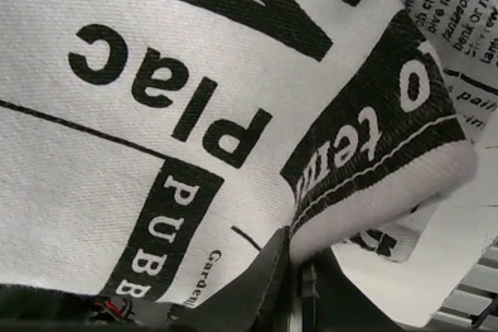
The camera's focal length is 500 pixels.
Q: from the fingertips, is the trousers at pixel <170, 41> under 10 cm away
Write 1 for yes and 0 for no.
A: 1
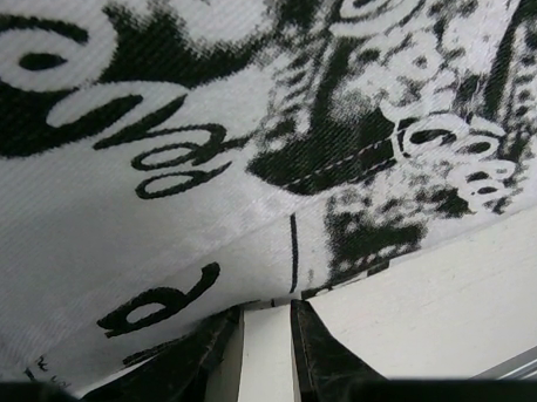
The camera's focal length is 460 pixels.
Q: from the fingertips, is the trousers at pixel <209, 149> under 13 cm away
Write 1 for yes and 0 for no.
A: 1
